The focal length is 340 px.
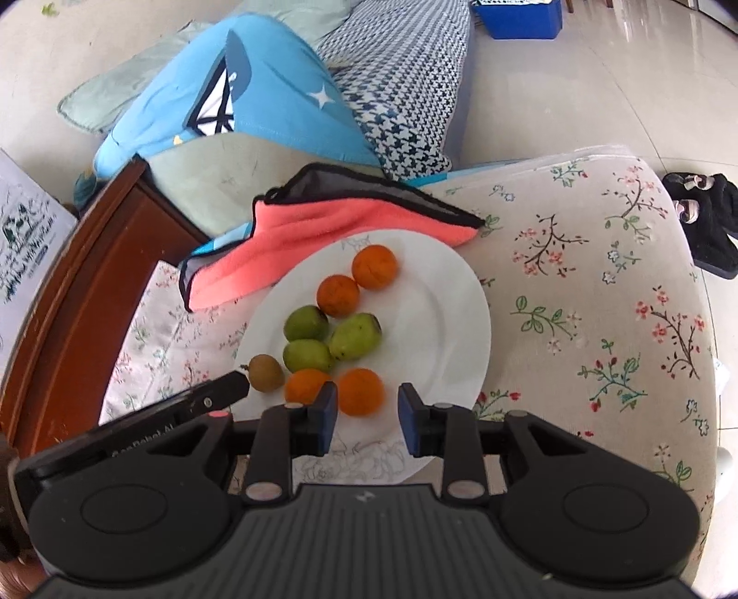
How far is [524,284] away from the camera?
20.8cm

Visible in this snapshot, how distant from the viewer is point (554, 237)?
0.697ft

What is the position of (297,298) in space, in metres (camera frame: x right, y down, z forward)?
(-0.057, -0.010, 0.289)

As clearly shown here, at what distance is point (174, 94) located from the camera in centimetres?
27.6

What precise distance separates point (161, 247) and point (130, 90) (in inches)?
18.67

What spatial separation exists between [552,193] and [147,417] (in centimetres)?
29.7

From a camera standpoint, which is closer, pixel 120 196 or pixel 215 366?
pixel 215 366

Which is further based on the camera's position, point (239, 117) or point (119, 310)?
point (119, 310)

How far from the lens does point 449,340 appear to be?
0.663 feet

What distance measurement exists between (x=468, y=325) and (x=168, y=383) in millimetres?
326

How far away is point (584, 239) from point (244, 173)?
1.196 ft

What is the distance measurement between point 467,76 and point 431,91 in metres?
0.409

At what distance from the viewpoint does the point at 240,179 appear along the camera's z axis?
0.385 meters

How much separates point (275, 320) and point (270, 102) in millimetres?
209

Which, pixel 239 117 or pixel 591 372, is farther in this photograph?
pixel 239 117

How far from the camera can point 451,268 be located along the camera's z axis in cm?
22.3

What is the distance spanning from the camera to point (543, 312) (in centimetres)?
19.2

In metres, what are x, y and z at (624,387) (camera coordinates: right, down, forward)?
(0.143, 0.043, 0.146)

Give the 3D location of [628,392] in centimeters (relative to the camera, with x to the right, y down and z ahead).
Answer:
(14.5, 4.5, 14.3)

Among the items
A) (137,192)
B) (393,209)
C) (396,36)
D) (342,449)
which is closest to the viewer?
(342,449)

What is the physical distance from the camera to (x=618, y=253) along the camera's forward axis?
0.182 metres

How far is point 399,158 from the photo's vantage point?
1.353 feet

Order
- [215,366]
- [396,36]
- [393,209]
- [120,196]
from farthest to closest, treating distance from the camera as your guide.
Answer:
1. [396,36]
2. [120,196]
3. [215,366]
4. [393,209]
